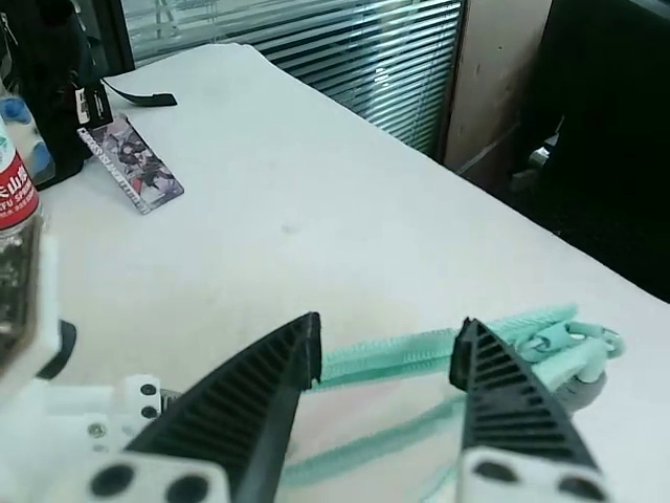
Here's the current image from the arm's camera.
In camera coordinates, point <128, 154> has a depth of 0.482 metres.
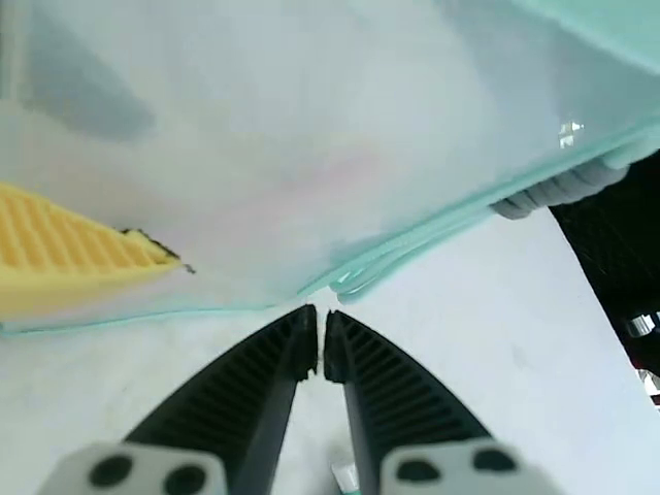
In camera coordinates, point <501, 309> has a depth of 0.362 metres.
